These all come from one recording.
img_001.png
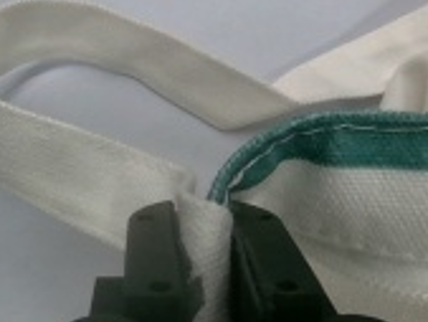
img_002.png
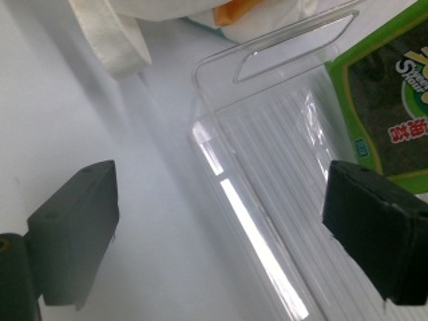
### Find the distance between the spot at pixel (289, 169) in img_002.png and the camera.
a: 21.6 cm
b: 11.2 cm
a: 21.6 cm

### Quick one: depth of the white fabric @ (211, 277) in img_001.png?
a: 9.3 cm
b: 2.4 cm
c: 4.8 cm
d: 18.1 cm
a: 9.3 cm

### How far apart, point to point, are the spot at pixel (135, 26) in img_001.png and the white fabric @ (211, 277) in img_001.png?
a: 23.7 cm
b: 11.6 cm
b: 11.6 cm

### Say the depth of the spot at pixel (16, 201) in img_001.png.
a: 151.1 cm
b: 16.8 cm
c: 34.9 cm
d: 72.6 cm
b: 16.8 cm

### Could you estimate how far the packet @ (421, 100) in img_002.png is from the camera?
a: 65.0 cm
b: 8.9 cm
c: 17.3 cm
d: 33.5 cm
c: 17.3 cm

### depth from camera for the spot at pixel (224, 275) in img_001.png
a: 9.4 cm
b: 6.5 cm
a: 9.4 cm

